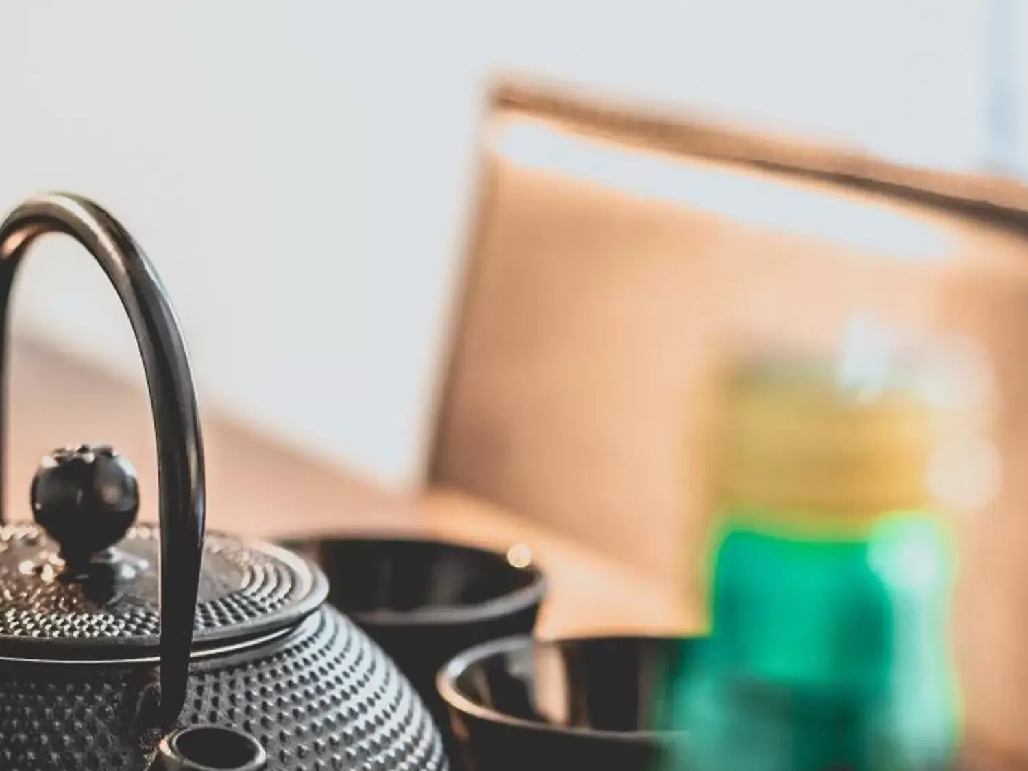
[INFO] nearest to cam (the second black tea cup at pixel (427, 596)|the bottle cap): the bottle cap
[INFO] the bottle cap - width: 3 centimeters
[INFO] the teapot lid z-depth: 68 centimeters
